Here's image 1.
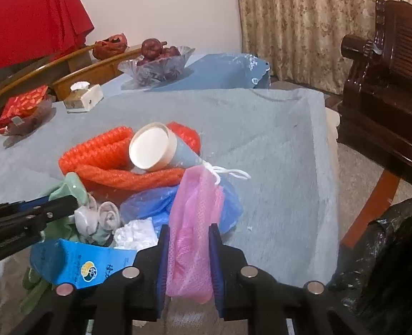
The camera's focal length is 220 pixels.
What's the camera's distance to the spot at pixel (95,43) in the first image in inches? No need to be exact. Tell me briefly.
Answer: 46 inches.
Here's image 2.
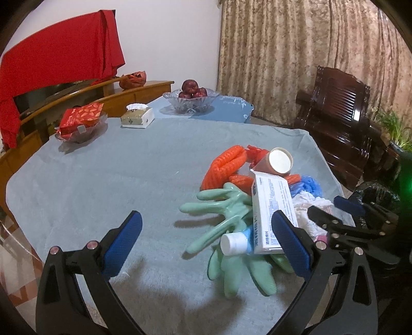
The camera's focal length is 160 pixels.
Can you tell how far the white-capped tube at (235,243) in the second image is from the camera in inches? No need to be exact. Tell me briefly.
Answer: Approximately 6 inches.
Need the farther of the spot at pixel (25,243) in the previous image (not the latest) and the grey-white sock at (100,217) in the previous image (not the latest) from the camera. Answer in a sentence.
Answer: The grey-white sock at (100,217) in the previous image (not the latest) is the more distant one.
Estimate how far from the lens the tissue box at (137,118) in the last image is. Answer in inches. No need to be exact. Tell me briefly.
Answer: It's 21 inches away.
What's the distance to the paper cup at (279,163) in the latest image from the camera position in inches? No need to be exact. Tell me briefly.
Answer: The depth is 10 inches.
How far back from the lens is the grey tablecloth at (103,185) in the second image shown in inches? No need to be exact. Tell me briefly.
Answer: It's 12 inches away.
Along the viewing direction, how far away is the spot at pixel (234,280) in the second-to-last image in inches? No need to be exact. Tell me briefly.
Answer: 3 inches, roughly.
